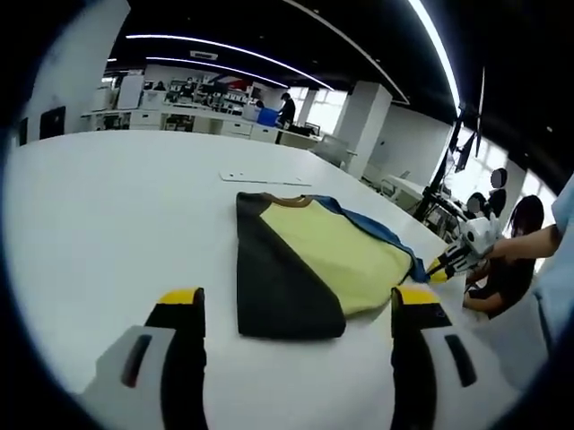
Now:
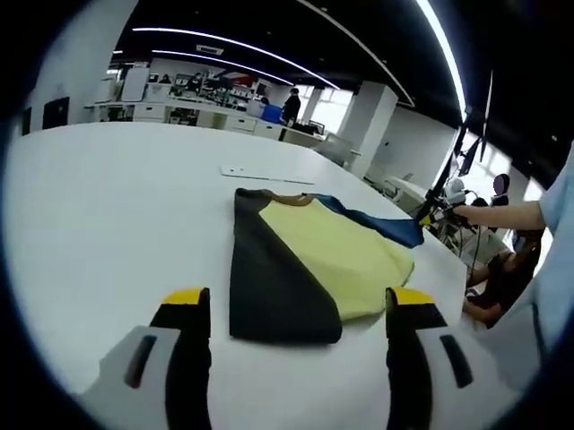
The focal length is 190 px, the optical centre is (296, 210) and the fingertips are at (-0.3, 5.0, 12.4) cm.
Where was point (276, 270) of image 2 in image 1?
[280, 270]
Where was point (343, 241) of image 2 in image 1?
[342, 240]
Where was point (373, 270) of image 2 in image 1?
[374, 267]
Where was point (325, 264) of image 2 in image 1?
[325, 263]
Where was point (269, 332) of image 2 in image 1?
[275, 328]
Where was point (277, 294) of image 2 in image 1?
[282, 292]
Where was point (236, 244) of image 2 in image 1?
[240, 246]
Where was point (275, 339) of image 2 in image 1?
[281, 335]
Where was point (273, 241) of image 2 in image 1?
[275, 242]
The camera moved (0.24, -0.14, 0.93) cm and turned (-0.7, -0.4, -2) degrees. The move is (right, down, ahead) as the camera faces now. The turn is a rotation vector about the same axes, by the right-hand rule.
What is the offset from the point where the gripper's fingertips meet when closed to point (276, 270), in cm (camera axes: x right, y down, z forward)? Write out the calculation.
Match in image 1: (280, 270)
Lens distortion: small
With the camera's turn undone = (280, 270) rotated by (0.7, 0.4, 2) degrees = (279, 267)
Disparity in x = 279 − 276 = 3 px, too small to triangulate
Depth ≈ 21.0 cm
Right of the camera ≈ -2.3 cm
Down from the camera ≈ 7.0 cm
Offset = (right, down, depth) − fingertips = (-2.3, 7.0, 21.0) − (-0.3, 5.0, 12.4) = (-2.0, 2.0, 8.6) cm
Between the fingers? no
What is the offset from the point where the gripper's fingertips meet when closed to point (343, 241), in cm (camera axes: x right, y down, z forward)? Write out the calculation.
Match in image 1: (342, 240)
Lens distortion: small
With the camera's turn undone = (342, 240) rotated by (0.7, 0.4, 2) degrees = (342, 239)
Disparity in y = 239 − 241 = -2 px, too small to triangulate
Depth ≈ 34.1 cm
Right of the camera ≈ 8.7 cm
Down from the camera ≈ 5.8 cm
Offset = (right, down, depth) − fingertips = (8.7, 5.8, 34.1) − (-0.3, 5.0, 12.4) = (9.0, 0.8, 21.7) cm
Between the fingers? no
